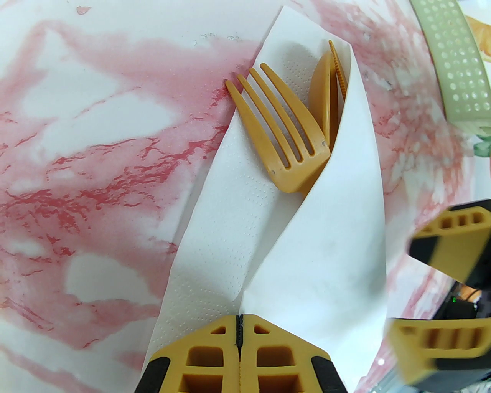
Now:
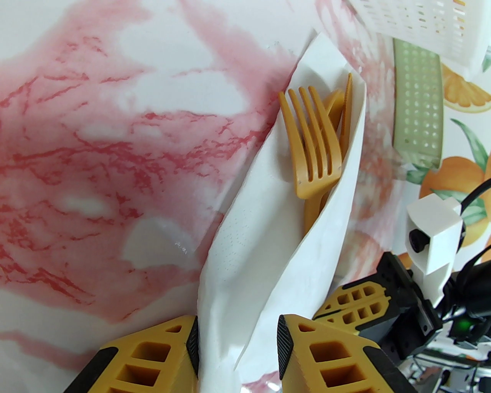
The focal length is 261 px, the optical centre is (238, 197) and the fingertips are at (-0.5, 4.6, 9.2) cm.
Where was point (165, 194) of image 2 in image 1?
[93, 230]
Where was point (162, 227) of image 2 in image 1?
[99, 262]
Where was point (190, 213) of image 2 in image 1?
[127, 247]
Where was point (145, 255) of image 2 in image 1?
[88, 290]
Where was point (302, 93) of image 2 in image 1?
[256, 79]
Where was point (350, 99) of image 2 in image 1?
[340, 67]
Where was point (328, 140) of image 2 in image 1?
[298, 117]
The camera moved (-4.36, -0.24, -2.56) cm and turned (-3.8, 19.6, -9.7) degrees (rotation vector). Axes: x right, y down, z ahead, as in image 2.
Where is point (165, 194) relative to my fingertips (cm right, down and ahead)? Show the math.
In image 1: (93, 230)
Lens distortion: too large to triangulate
Estimated depth ≈ 7.6 cm
Right of the camera = (x − centre x) × depth ÷ focal length = (165 − 238) × 7.6 ÷ 261 = -2.1 cm
Down from the camera = (y − centre y) × depth ÷ focal length = (194 − 197) × 7.6 ÷ 261 = -0.1 cm
Offset = (right, down, depth) − fingertips = (-2.1, -0.1, 7.6) − (-0.5, 4.6, 9.2) = (-1.6, -4.7, -1.6) cm
Between the fingers? no
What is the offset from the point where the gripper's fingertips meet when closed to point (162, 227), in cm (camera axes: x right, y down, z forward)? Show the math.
In image 1: (99, 262)
Lens distortion: too large to triangulate
Estimated depth ≈ 7.8 cm
Right of the camera = (x − centre x) × depth ÷ focal length = (162 − 238) × 7.8 ÷ 261 = -2.3 cm
Down from the camera = (y − centre y) × depth ÷ focal length = (227 − 197) × 7.8 ÷ 261 = 0.9 cm
Offset = (right, down, depth) − fingertips = (-2.3, 0.9, 7.8) − (-0.5, 4.6, 9.2) = (-1.8, -3.7, -1.4) cm
Between the fingers? no
